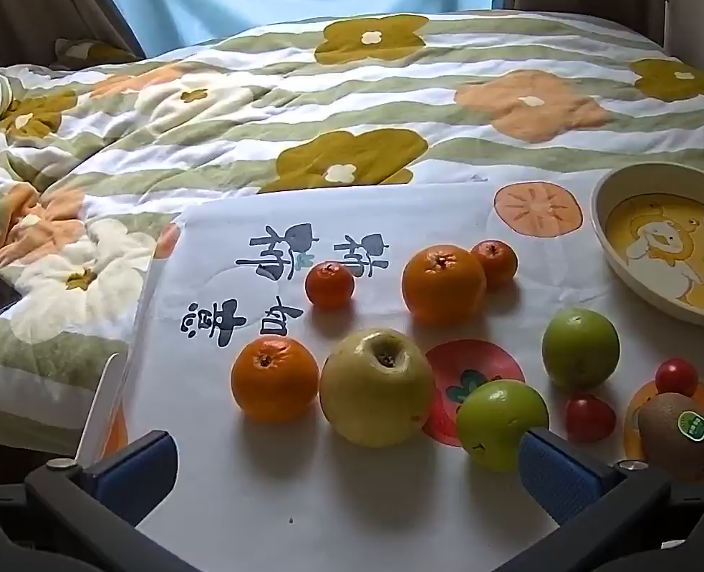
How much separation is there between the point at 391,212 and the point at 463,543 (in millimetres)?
303

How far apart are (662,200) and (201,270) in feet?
1.450

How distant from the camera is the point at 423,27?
47.75 inches

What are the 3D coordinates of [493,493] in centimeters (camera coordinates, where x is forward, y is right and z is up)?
(29.9, 8.6, -12.5)

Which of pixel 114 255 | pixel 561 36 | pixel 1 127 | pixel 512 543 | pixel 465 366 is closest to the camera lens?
pixel 512 543

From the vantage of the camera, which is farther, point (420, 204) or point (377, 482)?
point (420, 204)

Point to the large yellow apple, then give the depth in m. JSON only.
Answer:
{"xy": [376, 387], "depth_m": 0.299}

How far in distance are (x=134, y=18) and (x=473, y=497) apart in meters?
1.799

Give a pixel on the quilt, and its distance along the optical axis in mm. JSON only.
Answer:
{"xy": [286, 104], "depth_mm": 1072}

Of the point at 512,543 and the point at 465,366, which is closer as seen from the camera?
the point at 512,543

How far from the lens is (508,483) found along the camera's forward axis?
0.302 metres

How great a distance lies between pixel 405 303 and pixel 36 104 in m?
1.251

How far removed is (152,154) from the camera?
1009mm

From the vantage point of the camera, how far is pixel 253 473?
0.325 m

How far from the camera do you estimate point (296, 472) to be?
323 millimetres

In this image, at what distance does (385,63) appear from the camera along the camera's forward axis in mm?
1130

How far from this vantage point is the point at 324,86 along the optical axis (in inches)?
43.10

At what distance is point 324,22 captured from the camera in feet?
4.310

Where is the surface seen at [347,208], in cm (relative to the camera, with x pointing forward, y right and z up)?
(49.9, -0.4, 7.3)
